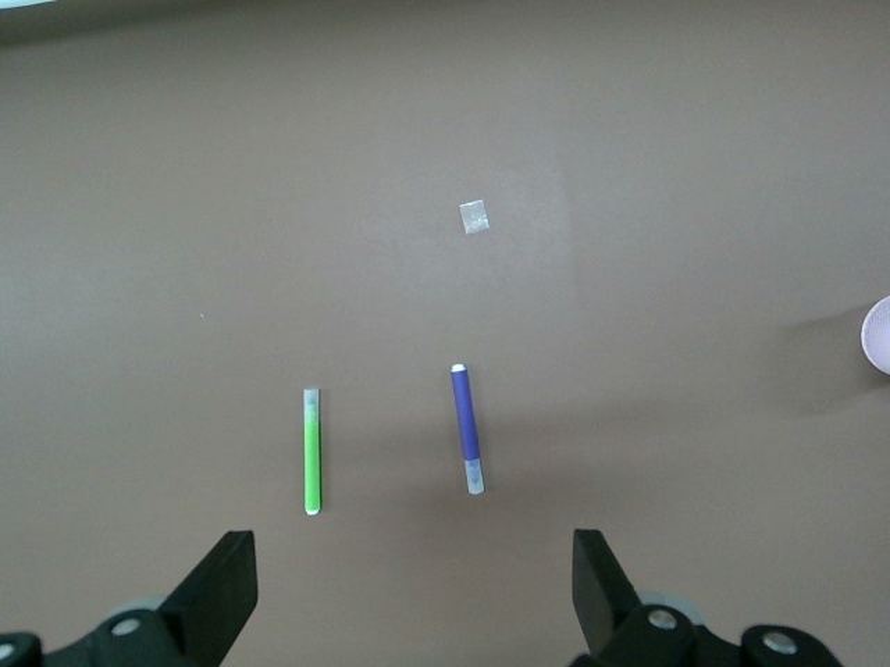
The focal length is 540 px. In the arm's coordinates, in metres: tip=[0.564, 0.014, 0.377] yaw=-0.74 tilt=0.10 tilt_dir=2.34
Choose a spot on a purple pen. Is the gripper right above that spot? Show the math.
Purple pen: at (459, 371)
Where the gripper would land: (476, 369)
Error right in the picture ≈ -0.016 m
Error up in the picture ≈ -0.001 m
Picture right, in the arm's axes = (cos(yaw), sin(yaw)) = (cos(-0.74), sin(-0.74)) = (0.738, -0.674)
Picture up, in the arm's axes = (-sin(yaw), cos(yaw)) = (0.674, 0.738)
Move = error right * picture right + error up * picture up = -0.016 * (0.738, -0.674) + (-0.001) * (0.674, 0.738) = (-0.012, 0.010) m
New position = tip + move = (0.564, 0.014) + (-0.012, 0.010) = (0.552, 0.024) m
Length of the move = sqrt((-0.012)^2 + 0.010^2) = 0.016 m
Lined up (within 0.02 m)? 0.016 < 0.02, so yes
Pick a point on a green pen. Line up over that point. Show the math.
Green pen: at (310, 395)
Where the gripper would land: (476, 369)
Error right in the picture ≈ -0.171 m
Error up in the picture ≈ -0.025 m
Picture right, in the arm's axes = (cos(yaw), sin(yaw)) = (cos(-0.74), sin(-0.74)) = (0.738, -0.674)
Picture up, in the arm's axes = (-sin(yaw), cos(yaw)) = (0.674, 0.738)
Move = error right * picture right + error up * picture up = -0.171 * (0.738, -0.674) + (-0.025) * (0.674, 0.738) = (-0.143, 0.097) m
New position = tip + move = (0.564, 0.014) + (-0.143, 0.097) = (0.421, 0.111) m
Length of the move = sqrt((-0.143)^2 + 0.097^2) = 0.173 m
Lined up before the move (within 0.02 m)? 0.173 >= 0.02, so no
